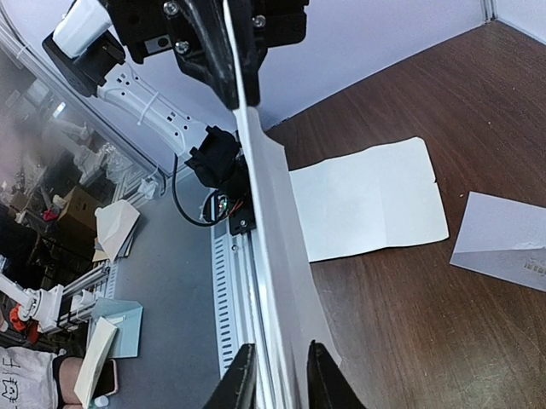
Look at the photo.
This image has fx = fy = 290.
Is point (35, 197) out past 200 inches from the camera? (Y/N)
N.
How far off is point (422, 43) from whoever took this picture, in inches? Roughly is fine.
23 inches.
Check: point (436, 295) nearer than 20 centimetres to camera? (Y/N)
N.
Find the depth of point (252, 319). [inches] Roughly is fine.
16 inches.
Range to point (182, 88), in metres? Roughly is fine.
0.60 metres.
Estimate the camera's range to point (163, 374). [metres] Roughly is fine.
0.42 metres.
